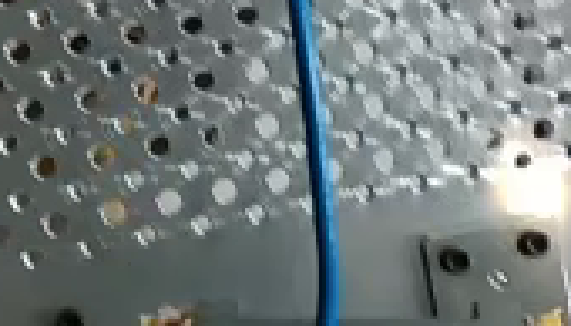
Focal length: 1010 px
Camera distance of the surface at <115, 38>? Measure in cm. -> I'd say 35.9 cm.
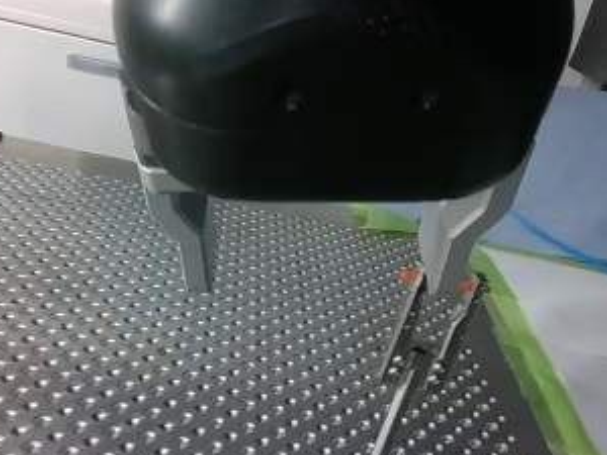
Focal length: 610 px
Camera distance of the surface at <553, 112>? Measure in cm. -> I'd say 112.1 cm.
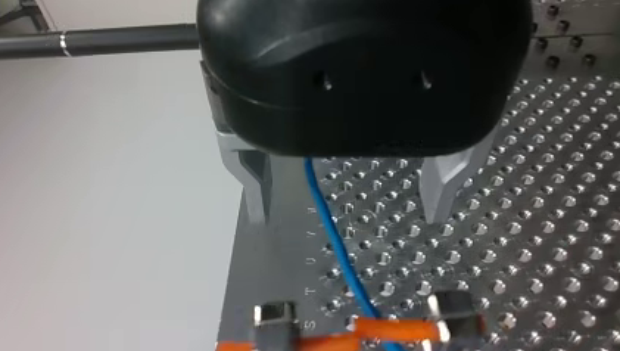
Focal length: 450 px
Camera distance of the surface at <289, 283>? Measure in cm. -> I'd say 25.7 cm.
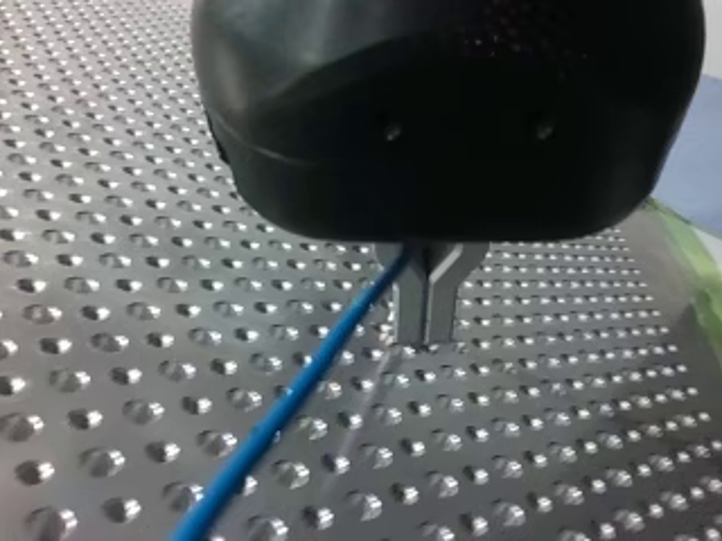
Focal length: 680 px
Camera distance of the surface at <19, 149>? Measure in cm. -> I'd say 27.2 cm.
